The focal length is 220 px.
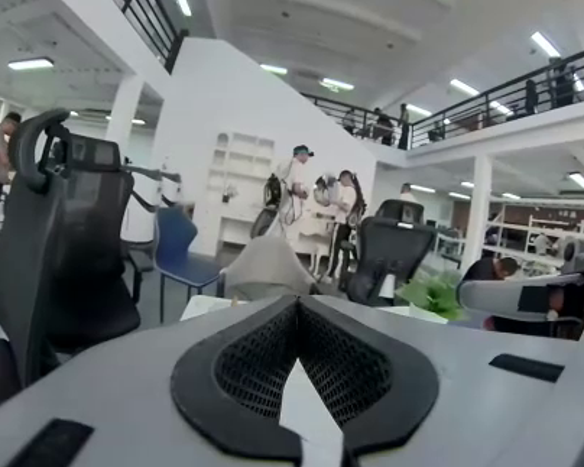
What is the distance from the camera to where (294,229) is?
10.886ft

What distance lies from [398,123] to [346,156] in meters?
3.189

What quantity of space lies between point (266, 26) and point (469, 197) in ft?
29.284

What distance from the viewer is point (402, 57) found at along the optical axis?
476.6 centimetres

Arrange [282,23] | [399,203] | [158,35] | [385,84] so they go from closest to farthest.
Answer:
[399,203] → [158,35] → [282,23] → [385,84]

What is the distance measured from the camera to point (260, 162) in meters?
3.258

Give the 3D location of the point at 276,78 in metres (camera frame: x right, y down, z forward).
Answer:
(-0.262, -2.607, 3.106)

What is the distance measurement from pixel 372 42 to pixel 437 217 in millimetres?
6277

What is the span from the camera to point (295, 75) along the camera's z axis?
658.1 cm

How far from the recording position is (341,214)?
110.79 inches

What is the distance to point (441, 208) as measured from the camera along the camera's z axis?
23.379 ft

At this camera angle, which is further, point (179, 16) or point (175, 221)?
point (179, 16)

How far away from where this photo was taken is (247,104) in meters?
3.075

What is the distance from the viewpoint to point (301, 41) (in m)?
4.937

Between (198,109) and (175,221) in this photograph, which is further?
(198,109)

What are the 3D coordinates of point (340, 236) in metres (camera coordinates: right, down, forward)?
(0.641, 0.047, 2.888)

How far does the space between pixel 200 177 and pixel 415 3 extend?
242.20 inches

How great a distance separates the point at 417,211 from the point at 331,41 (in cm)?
643.6

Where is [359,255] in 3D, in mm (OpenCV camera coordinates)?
(475, 162, 1537)

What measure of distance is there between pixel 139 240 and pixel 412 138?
260.59 inches

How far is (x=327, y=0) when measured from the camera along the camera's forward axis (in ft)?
11.127

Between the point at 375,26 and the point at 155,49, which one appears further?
the point at 375,26

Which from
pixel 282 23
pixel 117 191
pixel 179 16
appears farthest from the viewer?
pixel 282 23
